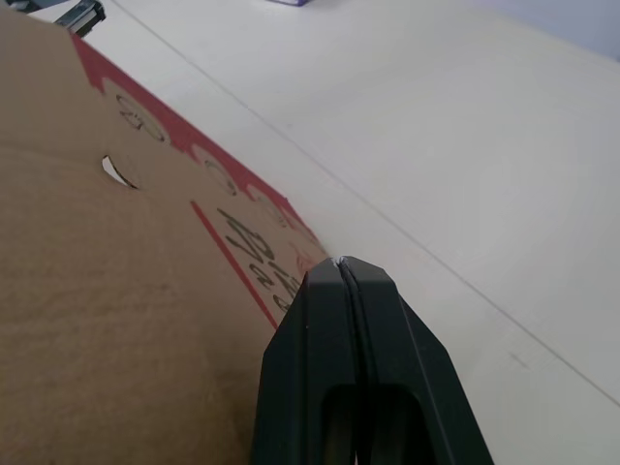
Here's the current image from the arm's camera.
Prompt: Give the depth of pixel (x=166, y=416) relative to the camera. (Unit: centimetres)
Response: 6.6 centimetres

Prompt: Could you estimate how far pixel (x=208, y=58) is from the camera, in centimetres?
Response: 49.8 centimetres

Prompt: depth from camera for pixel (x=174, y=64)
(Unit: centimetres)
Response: 49.4 centimetres

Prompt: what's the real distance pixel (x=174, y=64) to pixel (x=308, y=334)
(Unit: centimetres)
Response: 52.4 centimetres

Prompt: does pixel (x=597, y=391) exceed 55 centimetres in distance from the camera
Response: no

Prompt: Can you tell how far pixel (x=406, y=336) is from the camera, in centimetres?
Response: 6.5 centimetres

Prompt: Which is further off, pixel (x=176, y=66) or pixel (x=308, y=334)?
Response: pixel (x=176, y=66)

